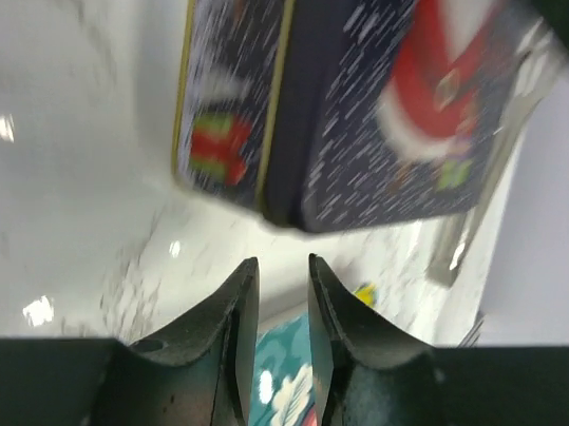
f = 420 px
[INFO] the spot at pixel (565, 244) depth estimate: 603 mm
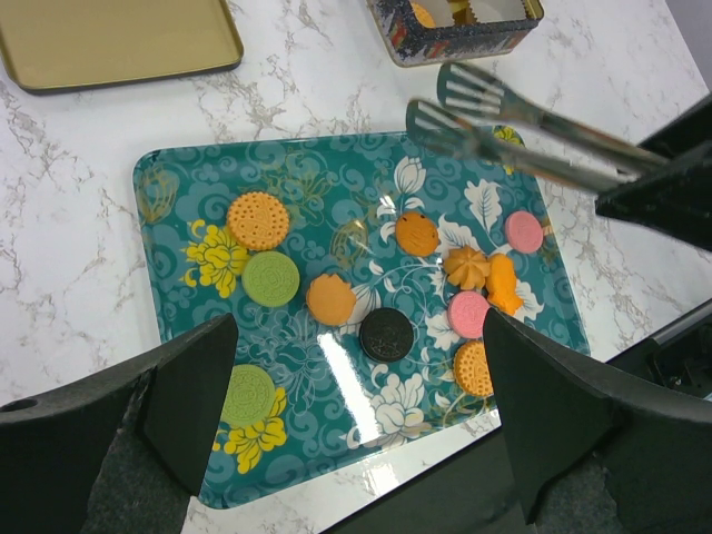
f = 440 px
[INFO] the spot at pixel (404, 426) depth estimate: 360 mm
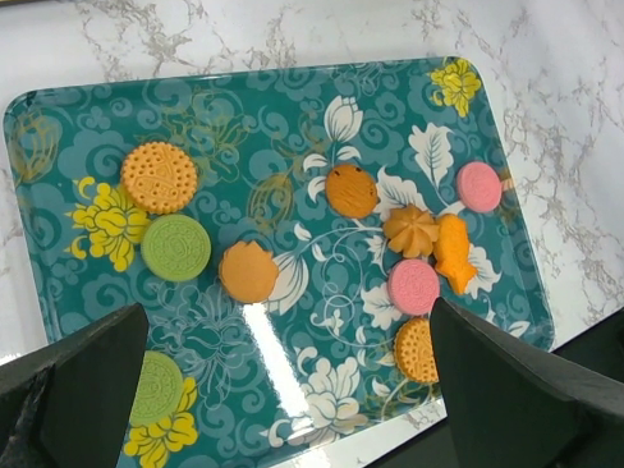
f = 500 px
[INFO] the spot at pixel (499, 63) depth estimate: 485 mm
